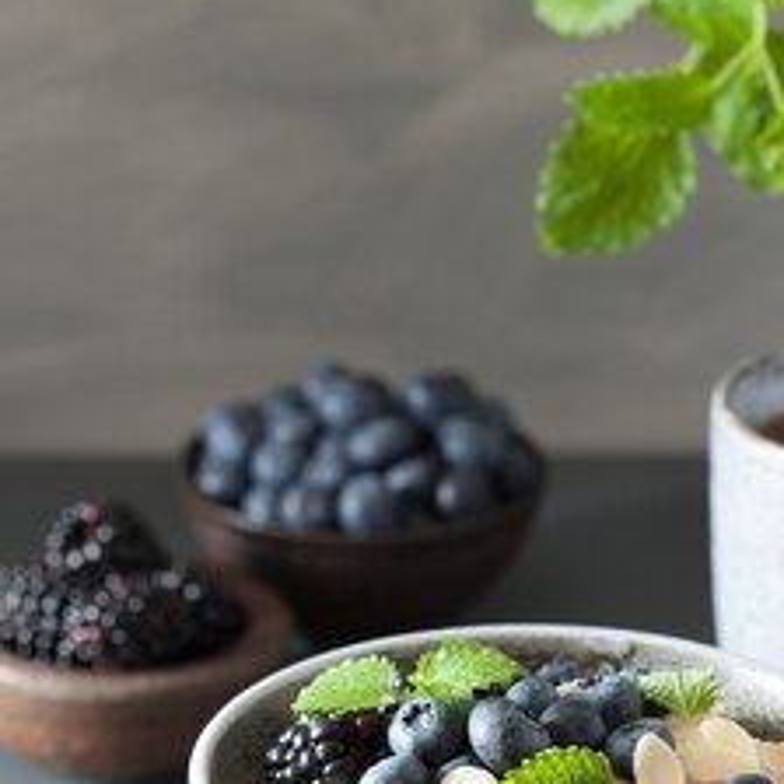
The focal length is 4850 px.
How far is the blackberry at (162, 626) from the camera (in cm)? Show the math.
Endpoints: (59, 639), (246, 617)
Real span ~ 3.9 cm
Span in pixels = sqrt((246 - 59)**2 + (639 - 617)**2) = 188 px
Depth = focal length * real span / span in pixels = 4850 * 3.9 / 188 = 100.6 cm
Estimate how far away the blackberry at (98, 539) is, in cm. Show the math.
Endpoints: (42, 561), (163, 545)
Real span ~ 2.6 cm
Span in pixels = sqrt((163 - 42)**2 + (561 - 545)**2) = 122 px
Depth = focal length * real span / span in pixels = 4850 * 2.6 / 122 = 103.4 cm
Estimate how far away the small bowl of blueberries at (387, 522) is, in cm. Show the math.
Endpoints: (183, 477), (547, 477)
Real span ~ 8.1 cm
Span in pixels = 547 - 183 = 364 px
Depth = focal length * real span / span in pixels = 4850 * 8.1 / 364 = 107.9 cm
